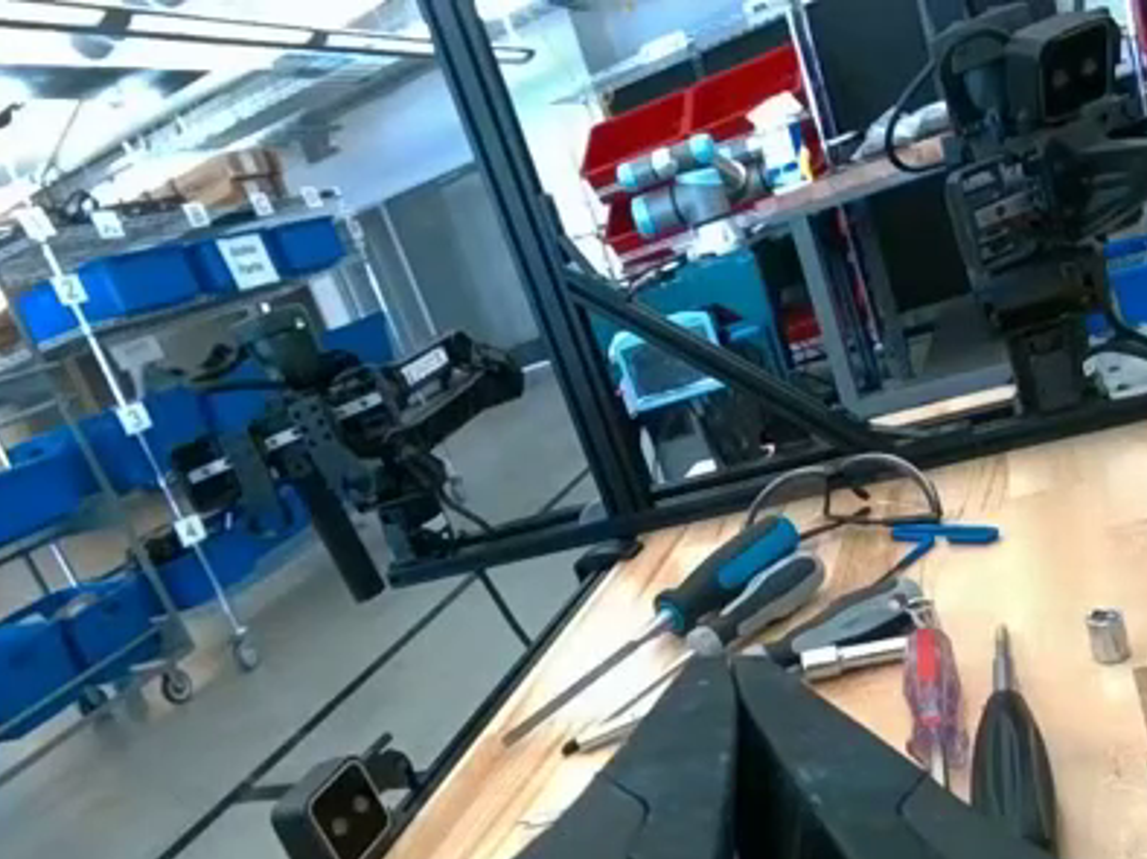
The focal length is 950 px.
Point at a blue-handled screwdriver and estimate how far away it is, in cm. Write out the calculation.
Location: (764, 543)
Endpoints: (509, 745), (790, 523)
Size in the image = √((790 - 509)² + (745 - 523)²) = 358 px
Real size ≈ 24.0 cm
Distance = focal length · real size / size in the image = 950 · 24.0 / 358 = 63.7 cm
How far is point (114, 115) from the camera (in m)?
4.502
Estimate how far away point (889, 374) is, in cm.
295.3
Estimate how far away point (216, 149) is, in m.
4.767
